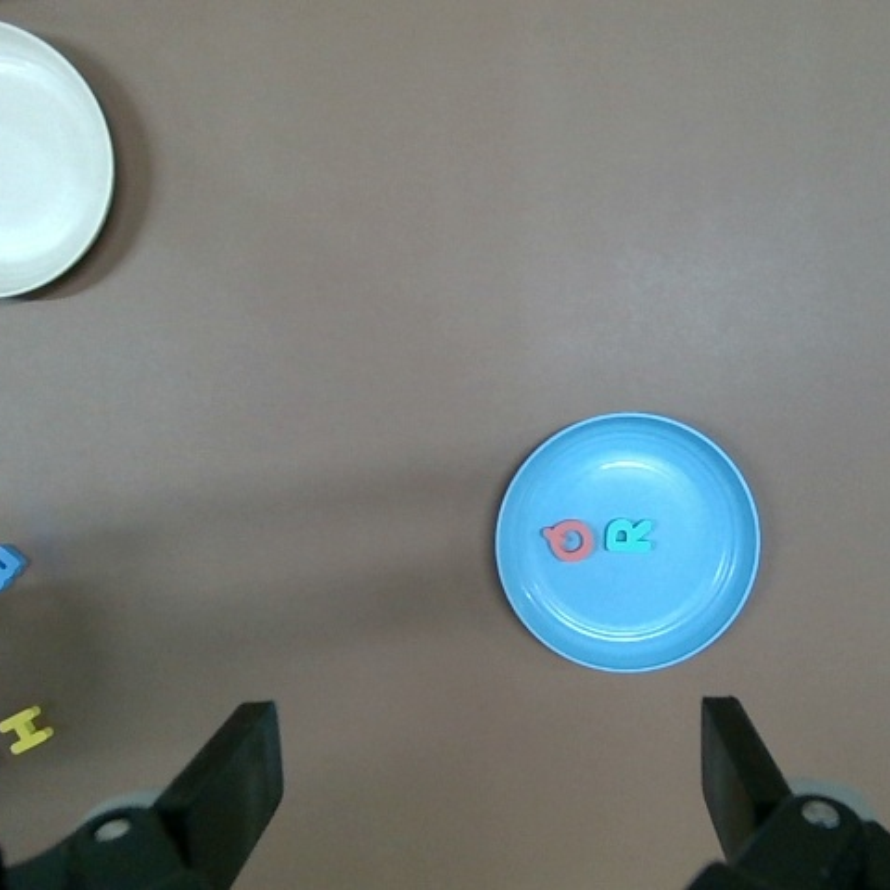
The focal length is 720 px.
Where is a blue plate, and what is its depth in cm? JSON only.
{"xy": [629, 518], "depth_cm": 55.1}
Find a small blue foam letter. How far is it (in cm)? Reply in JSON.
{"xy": [6, 564], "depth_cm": 56.1}
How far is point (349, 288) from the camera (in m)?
0.547
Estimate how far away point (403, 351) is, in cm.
55.0
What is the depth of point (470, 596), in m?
0.566
